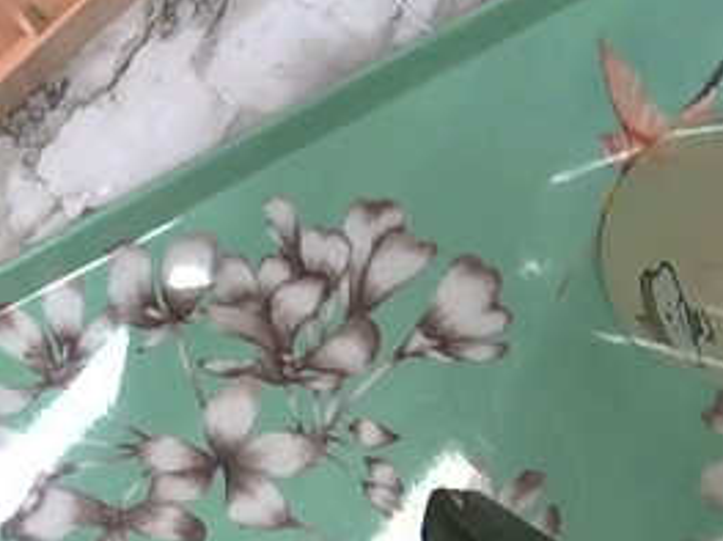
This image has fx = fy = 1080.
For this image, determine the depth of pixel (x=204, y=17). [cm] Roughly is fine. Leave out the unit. 33
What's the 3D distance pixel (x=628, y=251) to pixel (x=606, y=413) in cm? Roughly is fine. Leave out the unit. 6
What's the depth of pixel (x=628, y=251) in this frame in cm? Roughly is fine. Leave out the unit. 32
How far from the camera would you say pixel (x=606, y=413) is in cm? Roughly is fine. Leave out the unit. 34
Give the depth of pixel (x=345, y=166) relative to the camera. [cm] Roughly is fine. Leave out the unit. 33
